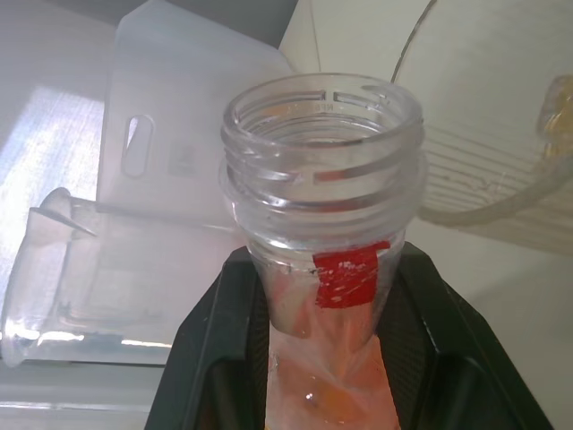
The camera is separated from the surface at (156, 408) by 5.2 cm.
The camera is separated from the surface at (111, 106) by 38.1 cm.
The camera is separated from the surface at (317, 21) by 55.4 cm.
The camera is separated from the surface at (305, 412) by 9.0 cm.
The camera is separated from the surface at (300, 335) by 7.3 cm.
